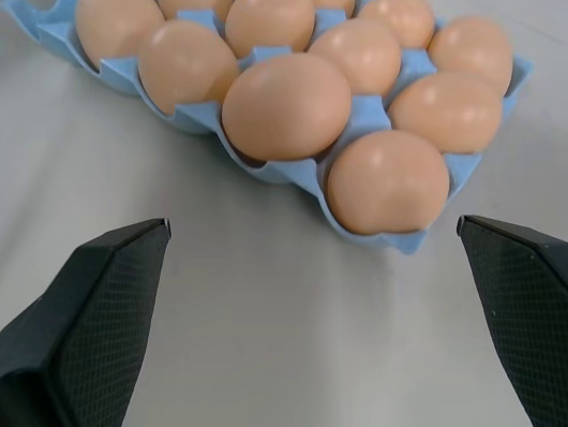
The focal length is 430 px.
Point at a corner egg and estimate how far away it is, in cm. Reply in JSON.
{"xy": [116, 13], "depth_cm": 18.2}
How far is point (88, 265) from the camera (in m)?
0.069
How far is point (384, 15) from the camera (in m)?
0.202
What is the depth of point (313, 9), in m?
0.199
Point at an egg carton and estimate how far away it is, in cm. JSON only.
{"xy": [49, 27], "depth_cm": 18.9}
